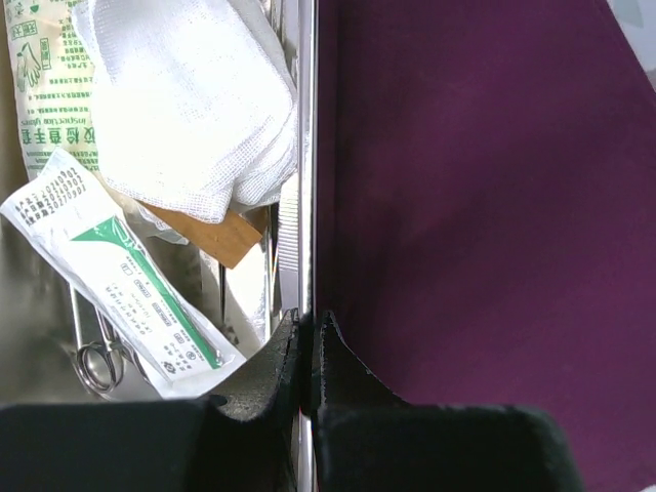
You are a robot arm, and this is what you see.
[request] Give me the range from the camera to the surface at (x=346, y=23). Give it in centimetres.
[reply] 15.2 cm.
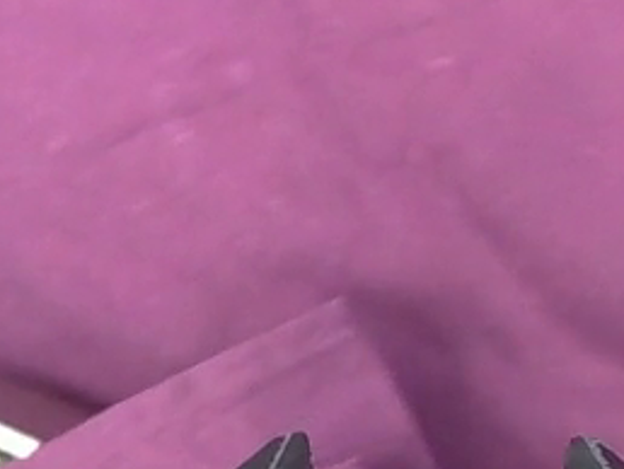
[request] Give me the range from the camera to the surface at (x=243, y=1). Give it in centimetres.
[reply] 22.5 cm.
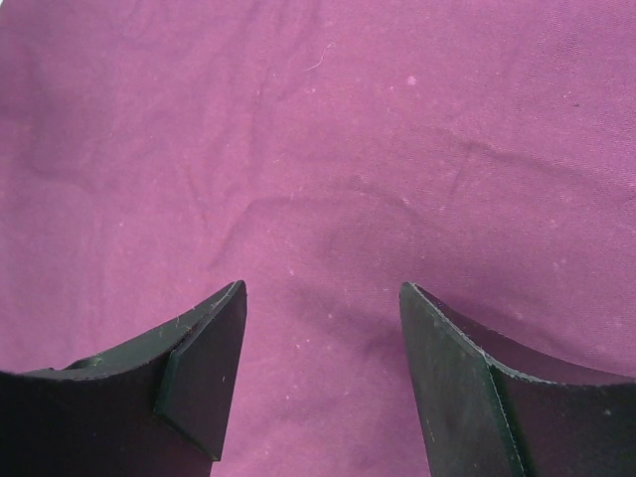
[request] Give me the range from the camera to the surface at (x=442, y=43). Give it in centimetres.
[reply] 17.8 cm.
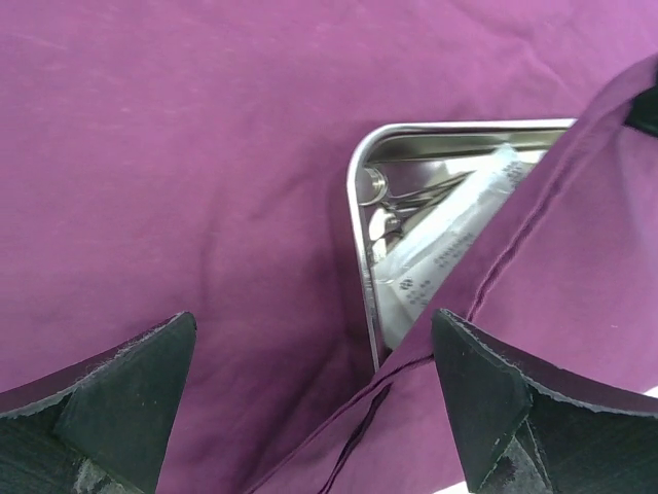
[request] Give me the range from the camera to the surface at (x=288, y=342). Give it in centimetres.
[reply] 20.1 cm.
